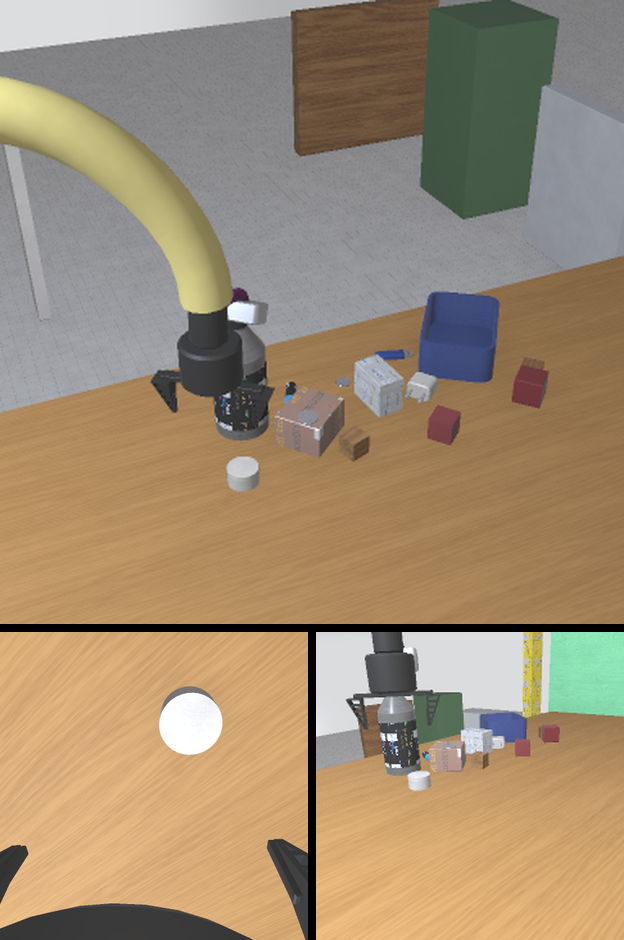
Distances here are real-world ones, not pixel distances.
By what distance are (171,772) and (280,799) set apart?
84 millimetres

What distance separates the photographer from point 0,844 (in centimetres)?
24.6

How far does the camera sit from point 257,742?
0.628ft

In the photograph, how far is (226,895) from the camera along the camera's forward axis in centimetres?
26.3

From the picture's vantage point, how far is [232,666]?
0.558 feet

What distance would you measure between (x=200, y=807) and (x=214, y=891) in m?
0.092

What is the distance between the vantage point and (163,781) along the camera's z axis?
20.9 centimetres

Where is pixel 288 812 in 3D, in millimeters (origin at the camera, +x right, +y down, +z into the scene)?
(104, 20, 216)

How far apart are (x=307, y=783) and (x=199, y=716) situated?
102mm

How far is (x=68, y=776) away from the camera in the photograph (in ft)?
0.694

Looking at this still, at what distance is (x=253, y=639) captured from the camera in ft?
0.534

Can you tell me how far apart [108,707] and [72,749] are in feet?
0.131

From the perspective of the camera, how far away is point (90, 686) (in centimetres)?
18.0

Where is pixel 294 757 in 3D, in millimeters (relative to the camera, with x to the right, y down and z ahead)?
(97, -20, 195)

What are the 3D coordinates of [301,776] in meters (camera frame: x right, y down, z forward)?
(0.105, -0.007, 0.202)

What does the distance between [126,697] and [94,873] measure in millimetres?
157

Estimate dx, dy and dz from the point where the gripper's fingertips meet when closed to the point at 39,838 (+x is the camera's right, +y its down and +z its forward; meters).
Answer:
(-0.093, 0.022, 0.137)

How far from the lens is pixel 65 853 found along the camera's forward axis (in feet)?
0.811

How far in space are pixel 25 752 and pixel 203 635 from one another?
14.0cm
